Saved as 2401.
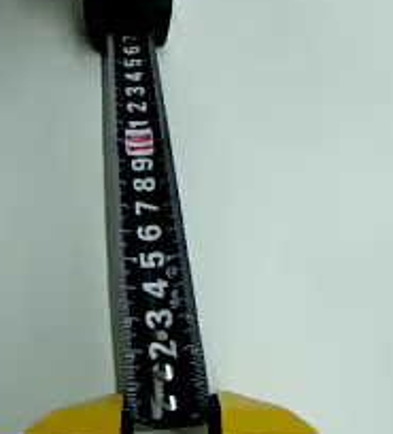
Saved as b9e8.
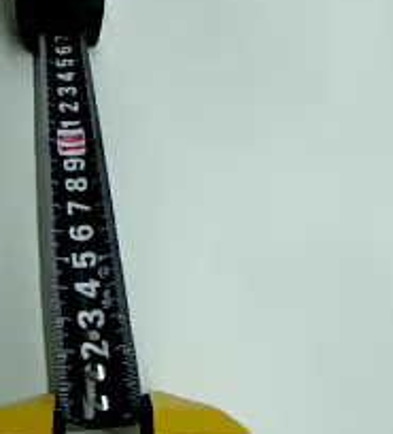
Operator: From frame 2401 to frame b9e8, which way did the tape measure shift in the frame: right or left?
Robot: left
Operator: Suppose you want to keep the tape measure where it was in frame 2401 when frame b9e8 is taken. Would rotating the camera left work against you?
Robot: no
